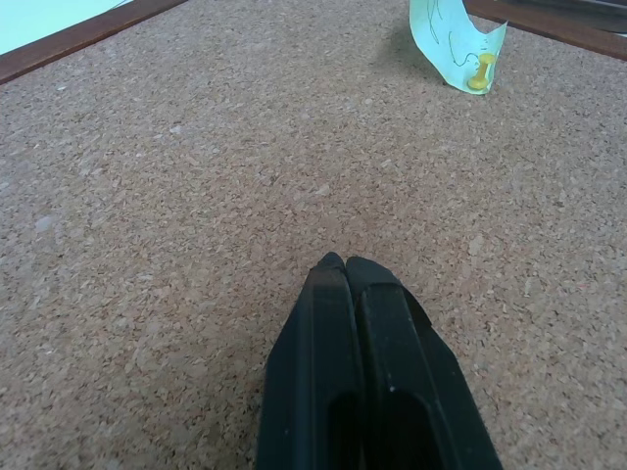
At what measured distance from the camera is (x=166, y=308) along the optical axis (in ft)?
0.32

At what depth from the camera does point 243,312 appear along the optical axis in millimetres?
99

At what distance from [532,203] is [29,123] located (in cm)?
17.9

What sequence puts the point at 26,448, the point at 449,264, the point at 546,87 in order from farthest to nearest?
the point at 546,87, the point at 449,264, the point at 26,448

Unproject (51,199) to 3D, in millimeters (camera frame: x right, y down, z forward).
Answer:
(-83, -12, 120)

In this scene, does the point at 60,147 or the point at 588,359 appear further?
the point at 60,147

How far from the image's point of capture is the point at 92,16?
0.20 metres

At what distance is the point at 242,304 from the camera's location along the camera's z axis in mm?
100

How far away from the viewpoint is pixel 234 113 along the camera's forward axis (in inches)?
5.77

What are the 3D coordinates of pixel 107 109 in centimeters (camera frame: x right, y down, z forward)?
(-8.0, -4.9, 14.7)

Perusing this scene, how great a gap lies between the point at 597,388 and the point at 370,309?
63 millimetres

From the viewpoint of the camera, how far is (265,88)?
0.513 ft

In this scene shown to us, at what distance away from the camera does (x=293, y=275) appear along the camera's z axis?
10.5 centimetres

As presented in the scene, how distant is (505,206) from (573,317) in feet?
0.13

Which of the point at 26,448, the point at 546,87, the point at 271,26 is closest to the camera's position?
the point at 26,448

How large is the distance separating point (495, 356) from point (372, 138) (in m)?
0.08

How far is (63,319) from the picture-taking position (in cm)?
9.6

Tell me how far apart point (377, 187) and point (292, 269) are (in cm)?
4.1

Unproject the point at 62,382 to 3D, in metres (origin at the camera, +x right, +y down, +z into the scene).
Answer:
(-0.058, 0.034, 0.088)

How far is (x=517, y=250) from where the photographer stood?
4.40 inches

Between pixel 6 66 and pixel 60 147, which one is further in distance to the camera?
pixel 6 66

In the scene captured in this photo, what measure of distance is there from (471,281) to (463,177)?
0.133 feet

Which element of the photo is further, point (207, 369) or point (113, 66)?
point (113, 66)
